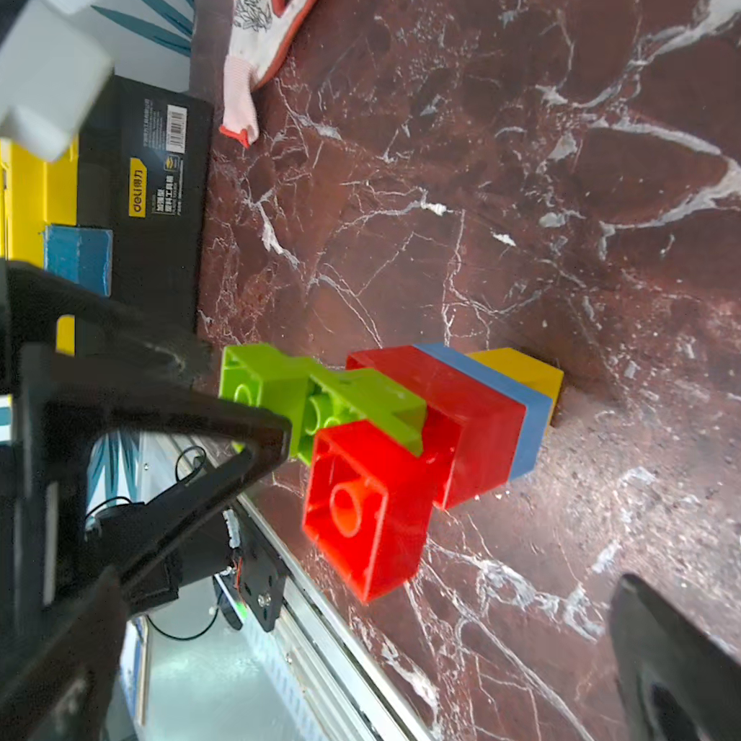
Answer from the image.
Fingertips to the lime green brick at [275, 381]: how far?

About 0.086 meters

